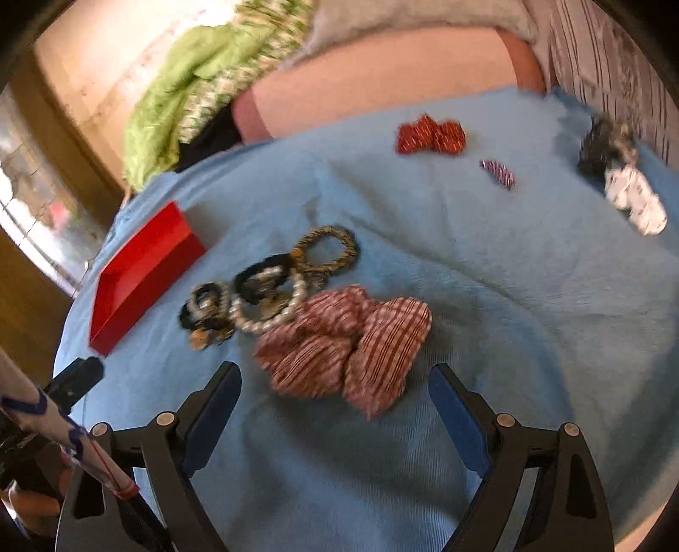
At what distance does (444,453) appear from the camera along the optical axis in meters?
0.106

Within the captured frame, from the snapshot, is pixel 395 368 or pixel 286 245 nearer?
pixel 395 368

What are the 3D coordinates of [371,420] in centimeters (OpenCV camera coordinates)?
(2.0, 7.0, 13.1)

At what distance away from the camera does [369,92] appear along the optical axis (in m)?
0.450

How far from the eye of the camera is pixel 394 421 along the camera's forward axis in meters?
0.126

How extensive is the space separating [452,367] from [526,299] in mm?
69

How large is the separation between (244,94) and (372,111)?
33.6cm

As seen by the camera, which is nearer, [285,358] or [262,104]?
[285,358]

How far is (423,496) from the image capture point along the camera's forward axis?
9.5cm

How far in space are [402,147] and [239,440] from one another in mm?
336

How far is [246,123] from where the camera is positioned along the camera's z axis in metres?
0.551

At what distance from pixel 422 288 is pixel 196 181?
1.991ft

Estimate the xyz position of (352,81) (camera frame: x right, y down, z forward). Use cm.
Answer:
(4.0, -47.0, 43.8)

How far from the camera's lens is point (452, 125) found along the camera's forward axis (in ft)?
0.814

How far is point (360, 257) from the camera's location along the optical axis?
208mm

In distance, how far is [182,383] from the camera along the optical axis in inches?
7.61
